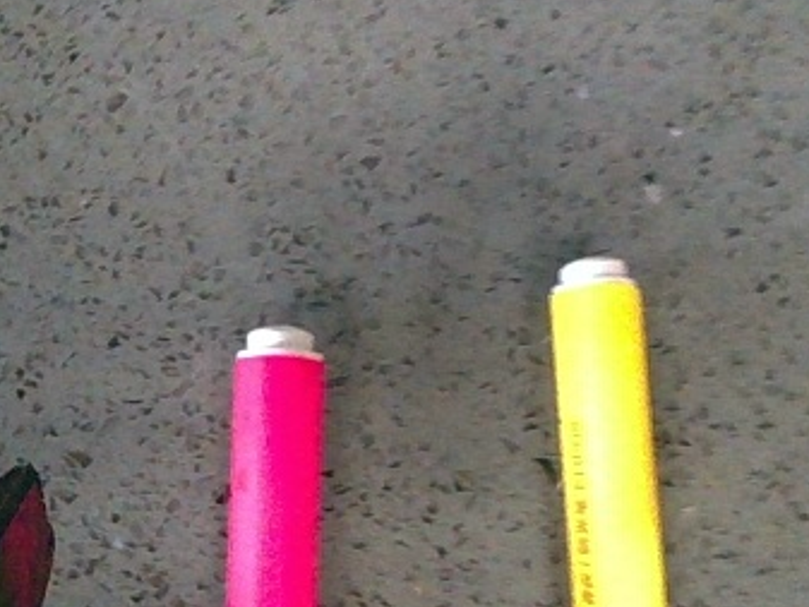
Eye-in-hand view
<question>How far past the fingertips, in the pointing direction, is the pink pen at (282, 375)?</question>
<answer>Approximately 5.8 centimetres</answer>
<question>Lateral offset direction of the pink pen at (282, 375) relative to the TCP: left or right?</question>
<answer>Left</answer>
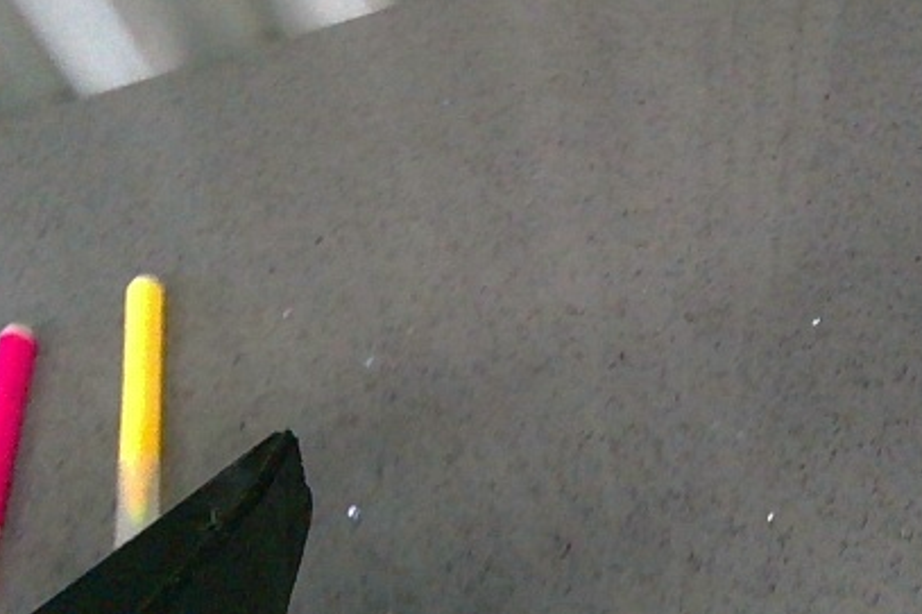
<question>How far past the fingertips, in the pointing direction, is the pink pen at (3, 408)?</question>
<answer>Approximately 21.9 centimetres</answer>
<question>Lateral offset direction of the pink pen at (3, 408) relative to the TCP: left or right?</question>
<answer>Left</answer>
